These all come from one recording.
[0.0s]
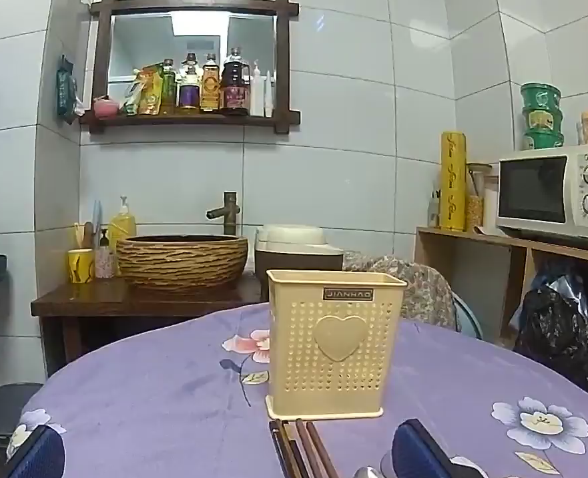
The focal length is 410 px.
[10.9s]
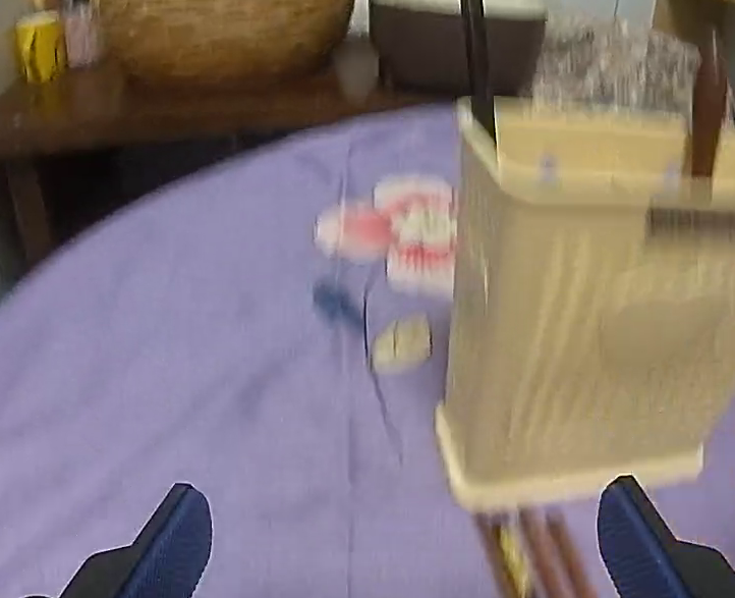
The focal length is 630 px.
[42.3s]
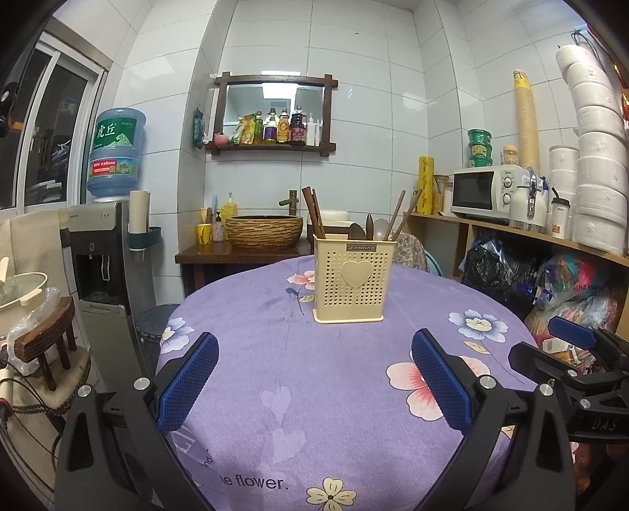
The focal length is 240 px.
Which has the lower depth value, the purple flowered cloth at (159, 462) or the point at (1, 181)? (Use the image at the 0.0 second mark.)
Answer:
The purple flowered cloth at (159, 462).
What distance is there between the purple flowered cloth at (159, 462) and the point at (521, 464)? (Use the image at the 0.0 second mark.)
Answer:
0.352 m.
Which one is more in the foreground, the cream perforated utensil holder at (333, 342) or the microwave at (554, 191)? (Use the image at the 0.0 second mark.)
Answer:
The cream perforated utensil holder.
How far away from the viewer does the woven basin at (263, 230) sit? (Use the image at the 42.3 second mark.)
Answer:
0.984 m.
